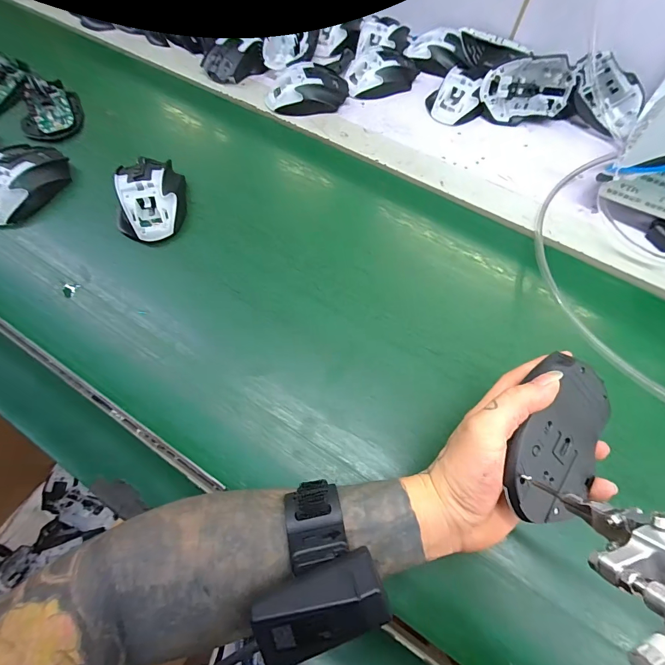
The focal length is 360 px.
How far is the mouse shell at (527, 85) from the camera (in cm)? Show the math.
Edge pixels: (480, 86), (574, 86)
True size ≈ 12.8 cm
Size in pixels = 574 - 480 = 94 px
Distance = focal length · true size / size in pixels = 360 · 12.8 / 94 = 49.0 cm
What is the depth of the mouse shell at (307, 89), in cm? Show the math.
Edge pixels: (266, 99), (349, 92)
True size ≈ 11.6 cm
Size in pixels = √((349 - 266)² + (99 - 92)²) = 83 px
Distance = focal length · true size / size in pixels = 360 · 11.6 / 83 = 50.3 cm
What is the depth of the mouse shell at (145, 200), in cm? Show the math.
Edge pixels: (149, 158), (149, 244)
True size ≈ 9.9 cm
Size in pixels = 244 - 158 = 86 px
Distance = focal length · true size / size in pixels = 360 · 9.9 / 86 = 41.4 cm
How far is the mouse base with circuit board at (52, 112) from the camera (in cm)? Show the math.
Edge pixels: (52, 80), (52, 142)
True size ≈ 8.3 cm
Size in pixels = 142 - 80 = 62 px
Distance = focal length · true size / size in pixels = 360 · 8.3 / 62 = 48.2 cm
